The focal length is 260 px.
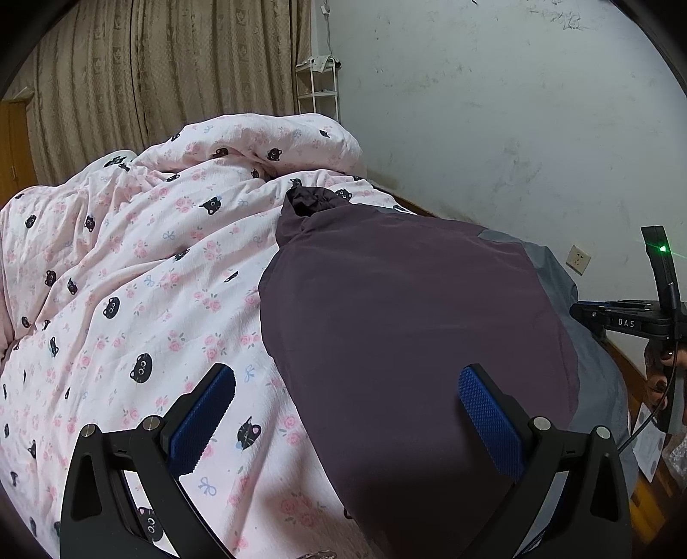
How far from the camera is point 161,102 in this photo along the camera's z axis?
3.610 feet

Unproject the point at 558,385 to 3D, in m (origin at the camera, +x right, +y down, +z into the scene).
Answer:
(0.143, 0.063, 0.124)

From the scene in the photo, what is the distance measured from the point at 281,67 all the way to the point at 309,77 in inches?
8.63

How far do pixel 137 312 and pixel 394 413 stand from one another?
320mm

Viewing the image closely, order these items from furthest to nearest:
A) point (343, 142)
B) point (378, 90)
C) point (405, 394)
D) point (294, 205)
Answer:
point (378, 90), point (343, 142), point (294, 205), point (405, 394)

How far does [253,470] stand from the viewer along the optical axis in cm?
15.1

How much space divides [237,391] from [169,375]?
0.273 feet

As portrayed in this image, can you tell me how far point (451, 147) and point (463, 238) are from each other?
1034mm

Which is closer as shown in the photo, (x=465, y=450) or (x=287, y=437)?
(x=465, y=450)

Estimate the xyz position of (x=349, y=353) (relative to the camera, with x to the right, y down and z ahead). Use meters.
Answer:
(0.003, 0.038, 0.157)

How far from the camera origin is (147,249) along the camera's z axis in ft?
0.967

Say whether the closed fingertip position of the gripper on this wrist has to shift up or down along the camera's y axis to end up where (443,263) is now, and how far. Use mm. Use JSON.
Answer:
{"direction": "up", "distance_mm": 59}

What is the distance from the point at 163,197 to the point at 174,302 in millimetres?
167

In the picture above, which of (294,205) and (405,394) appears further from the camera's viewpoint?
(294,205)

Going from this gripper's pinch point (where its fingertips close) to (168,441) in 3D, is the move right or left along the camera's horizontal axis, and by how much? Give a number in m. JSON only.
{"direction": "left", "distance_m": 0.052}

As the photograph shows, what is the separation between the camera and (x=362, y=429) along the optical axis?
125 mm

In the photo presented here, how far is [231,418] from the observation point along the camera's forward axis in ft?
0.624

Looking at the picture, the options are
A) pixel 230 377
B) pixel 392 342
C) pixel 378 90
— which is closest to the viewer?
pixel 230 377

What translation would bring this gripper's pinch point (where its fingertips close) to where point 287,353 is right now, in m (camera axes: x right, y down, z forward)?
(-0.038, 0.007, 0.041)

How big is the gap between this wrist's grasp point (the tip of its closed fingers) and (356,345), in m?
0.031

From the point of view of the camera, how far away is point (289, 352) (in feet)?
0.558

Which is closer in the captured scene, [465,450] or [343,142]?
[465,450]

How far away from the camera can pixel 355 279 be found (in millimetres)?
204

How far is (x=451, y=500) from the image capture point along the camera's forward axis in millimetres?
92

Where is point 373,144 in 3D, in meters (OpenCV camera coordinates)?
(0.183, -0.918, 1.464)

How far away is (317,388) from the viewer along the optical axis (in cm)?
14.6

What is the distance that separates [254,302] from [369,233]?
146 millimetres
